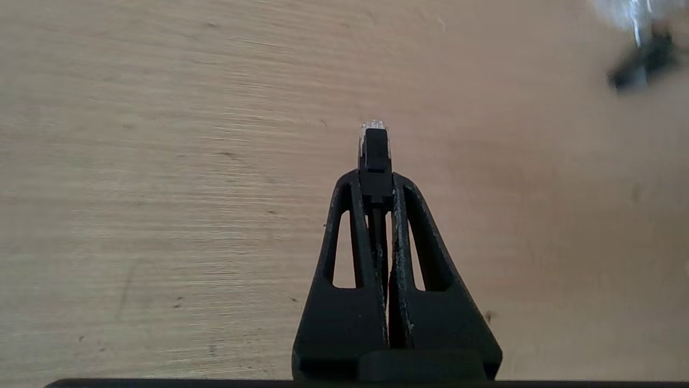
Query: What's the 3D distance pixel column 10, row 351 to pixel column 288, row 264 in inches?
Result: 4.6 inches
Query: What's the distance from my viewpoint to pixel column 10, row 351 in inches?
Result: 5.5 inches
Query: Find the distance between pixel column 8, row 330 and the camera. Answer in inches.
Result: 5.6 inches
